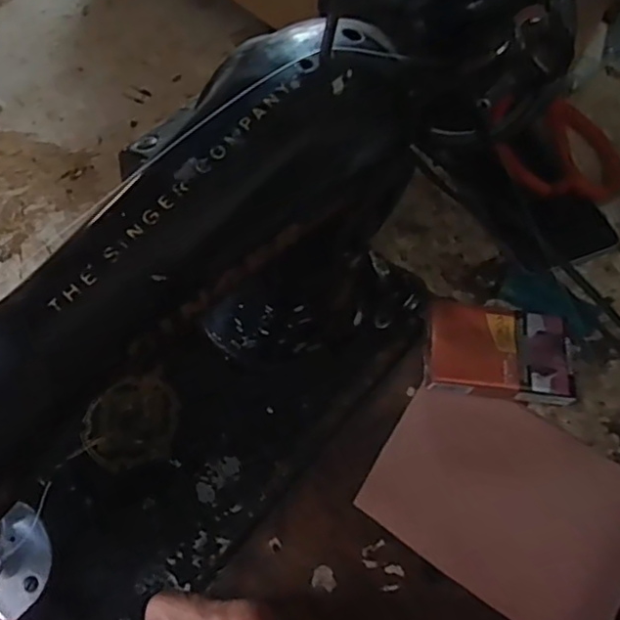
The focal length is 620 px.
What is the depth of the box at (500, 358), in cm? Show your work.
Opposite edges: (427, 343), (571, 366)
Actual size ≈ 8.8 cm
Size in pixels = √((571 - 427)² + (366 - 343)²) = 146 px
Depth = focal length × actual size / size in pixels = 620 × 8.8 / 146 = 37.4 cm
